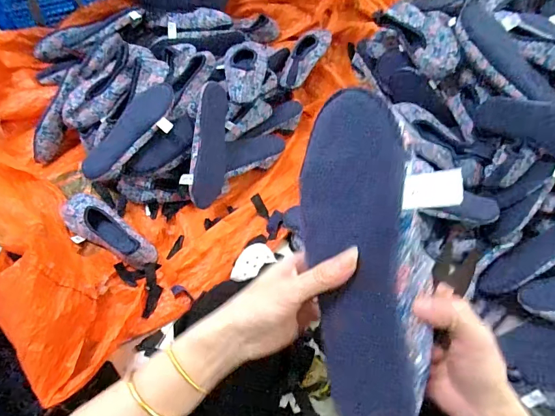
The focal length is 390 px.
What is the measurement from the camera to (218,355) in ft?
1.001

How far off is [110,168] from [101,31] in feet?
1.550

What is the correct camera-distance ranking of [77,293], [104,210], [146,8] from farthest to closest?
[146,8] > [104,210] > [77,293]

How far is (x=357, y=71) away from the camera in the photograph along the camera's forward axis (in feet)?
4.010

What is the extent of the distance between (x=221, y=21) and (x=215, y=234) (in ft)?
2.011

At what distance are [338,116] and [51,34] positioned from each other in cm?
106.1

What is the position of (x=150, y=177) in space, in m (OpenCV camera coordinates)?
(-0.295, -0.068, 0.886)

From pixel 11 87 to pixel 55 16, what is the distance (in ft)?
0.749

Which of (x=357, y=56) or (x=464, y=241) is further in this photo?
(x=357, y=56)

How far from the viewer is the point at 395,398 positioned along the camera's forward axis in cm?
28.6

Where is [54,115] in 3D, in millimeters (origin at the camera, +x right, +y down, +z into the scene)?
(-555, -228, 948)

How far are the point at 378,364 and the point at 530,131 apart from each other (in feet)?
2.547

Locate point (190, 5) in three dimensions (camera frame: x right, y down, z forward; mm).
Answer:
(-243, -549, 1109)

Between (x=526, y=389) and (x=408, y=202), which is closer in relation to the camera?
(x=408, y=202)

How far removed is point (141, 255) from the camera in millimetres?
818

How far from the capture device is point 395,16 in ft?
3.321

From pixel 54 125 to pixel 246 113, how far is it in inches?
18.94

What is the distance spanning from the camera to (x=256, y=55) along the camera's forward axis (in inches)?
38.49

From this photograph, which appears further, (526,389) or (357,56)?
(357,56)

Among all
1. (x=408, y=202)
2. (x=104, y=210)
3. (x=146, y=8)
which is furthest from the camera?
(x=146, y=8)

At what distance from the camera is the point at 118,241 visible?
0.856 metres

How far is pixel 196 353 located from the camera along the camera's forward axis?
1.015 ft

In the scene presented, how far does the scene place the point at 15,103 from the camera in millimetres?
988
